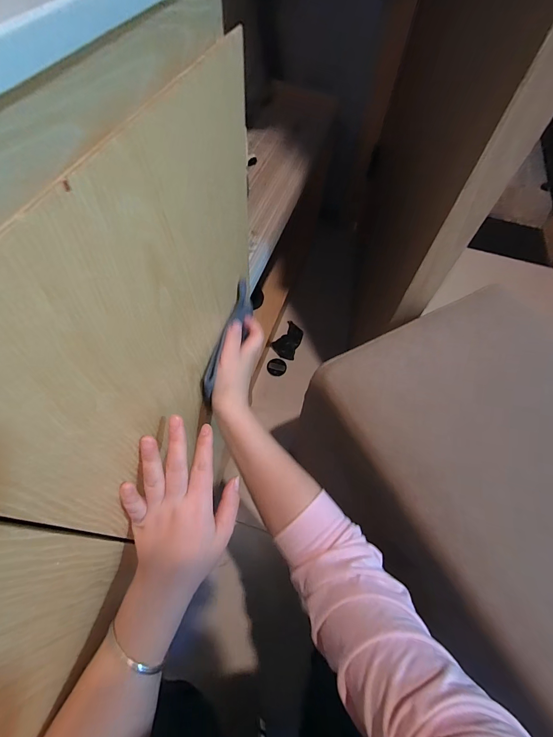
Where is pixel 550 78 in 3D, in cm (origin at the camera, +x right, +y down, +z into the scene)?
(26.5, -28.0, 31.9)

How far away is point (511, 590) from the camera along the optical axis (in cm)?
37.4

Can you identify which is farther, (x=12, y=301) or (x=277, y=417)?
(x=277, y=417)

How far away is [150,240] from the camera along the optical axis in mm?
223

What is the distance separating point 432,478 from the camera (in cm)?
42.6

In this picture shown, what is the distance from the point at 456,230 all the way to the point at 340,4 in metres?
0.93

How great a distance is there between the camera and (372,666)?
275 millimetres

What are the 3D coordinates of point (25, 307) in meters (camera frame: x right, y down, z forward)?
(-0.109, -0.027, 0.145)

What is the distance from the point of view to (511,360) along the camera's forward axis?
1.711ft

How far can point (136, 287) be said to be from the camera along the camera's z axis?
22.4 cm

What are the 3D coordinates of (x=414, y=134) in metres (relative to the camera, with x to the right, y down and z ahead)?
(0.440, -0.746, 1.056)

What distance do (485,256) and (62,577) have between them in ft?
3.96

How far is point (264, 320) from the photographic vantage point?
0.99 metres

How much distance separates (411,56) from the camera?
37.42 inches

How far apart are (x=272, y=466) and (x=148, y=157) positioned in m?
0.33

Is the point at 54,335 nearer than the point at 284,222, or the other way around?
the point at 54,335

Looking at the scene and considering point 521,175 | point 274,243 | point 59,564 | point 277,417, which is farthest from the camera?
point 521,175

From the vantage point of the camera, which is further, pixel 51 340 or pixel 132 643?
pixel 132 643

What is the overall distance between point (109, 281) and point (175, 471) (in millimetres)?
189

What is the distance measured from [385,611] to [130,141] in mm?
407

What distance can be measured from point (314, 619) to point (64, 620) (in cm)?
22.6

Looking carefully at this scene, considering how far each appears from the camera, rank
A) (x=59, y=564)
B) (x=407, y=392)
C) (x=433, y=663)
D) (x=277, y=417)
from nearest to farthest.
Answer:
(x=59, y=564) → (x=433, y=663) → (x=407, y=392) → (x=277, y=417)

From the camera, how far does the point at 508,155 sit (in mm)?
377
